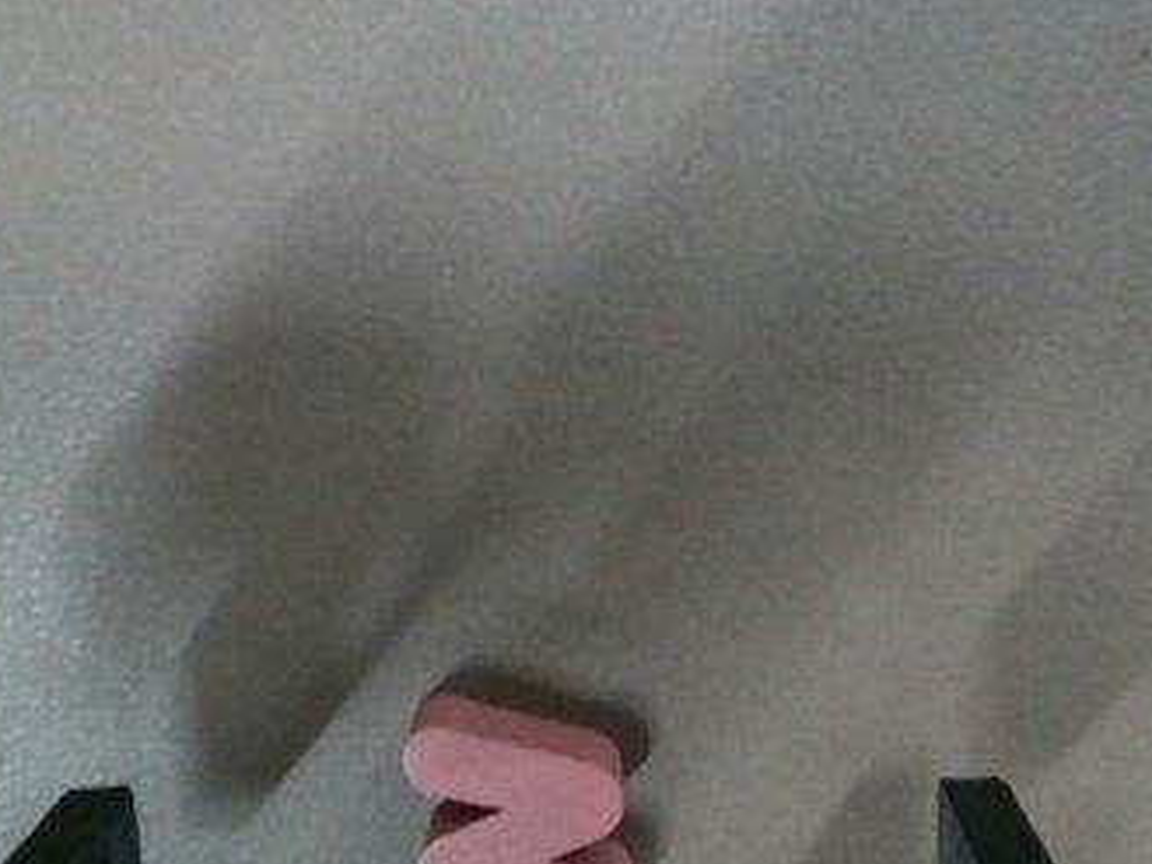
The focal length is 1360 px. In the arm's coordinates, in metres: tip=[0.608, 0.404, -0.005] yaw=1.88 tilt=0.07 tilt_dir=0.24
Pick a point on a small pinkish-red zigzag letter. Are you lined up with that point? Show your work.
Small pinkish-red zigzag letter: pixel (526, 785)
Spot straight below the gripper: (541, 802)
Offset right in the image ~ -0.001 m
Offset up in the image ~ 0.006 m
Image right, in the arm's axes = (cos(yaw), sin(yaw)) = (cos(1.88), sin(1.88)) = (-0.304, 0.953)
Image up, in the arm's axes = (-sin(yaw), cos(yaw)) = (-0.953, -0.304)
Move = offset right * image right + offset up * image up = -0.001 * (-0.304, 0.953) + 0.006 * (-0.953, -0.304) = (-0.005, -0.003) m
Goal = tip + move = (0.608, 0.404) + (-0.005, -0.003) = (0.603, 0.401) m
Distance to move = sqrt((-0.005)**2 + (-0.003)**2) = 0.006 m
Lined up (within 0.02 m)? 0.006 < 0.02, so yes
